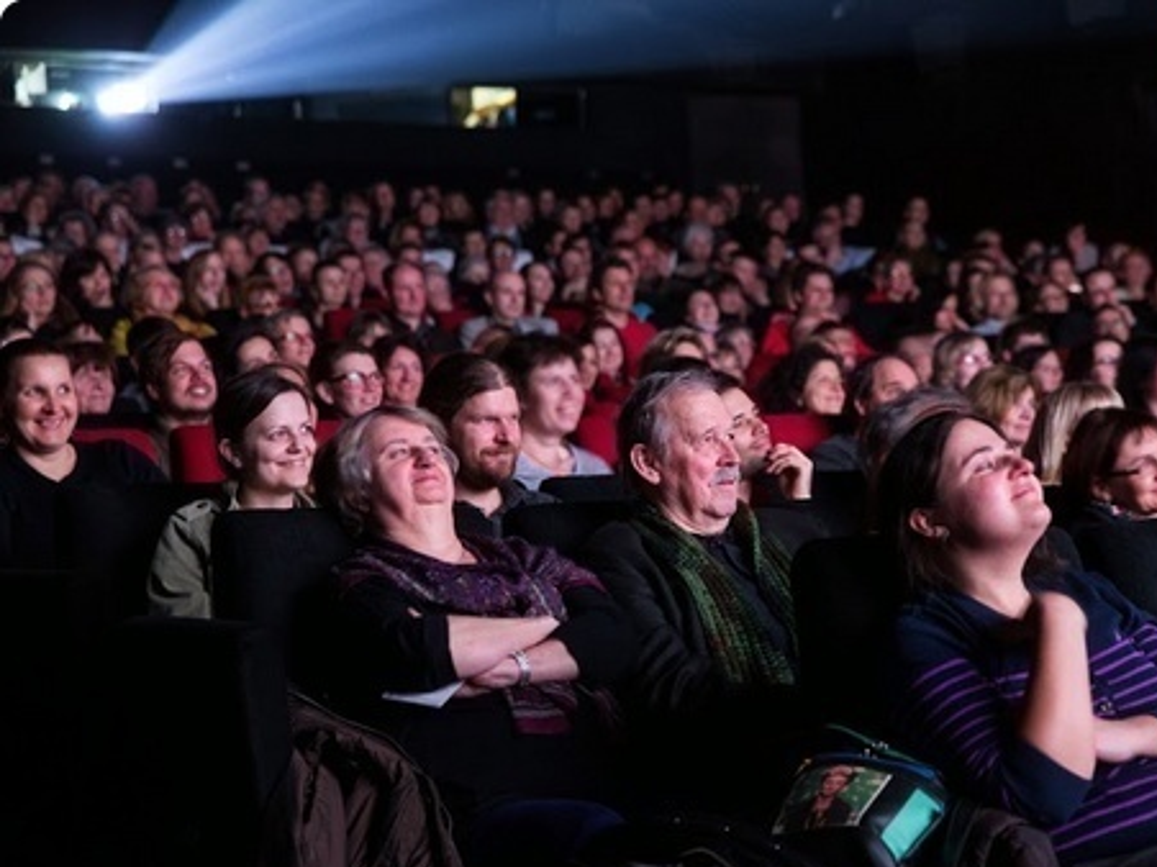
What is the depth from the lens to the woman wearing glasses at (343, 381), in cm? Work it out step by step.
Opposite edges: (344, 341), (344, 420)
Physical size across the line of sight ≈ 15.5 cm
Apparent size = 420 - 341 = 79 px
Focal length ≈ 2360 px
Depth = focal length × physical size / apparent size = 2360 × 15.5 / 79 = 463.0 cm
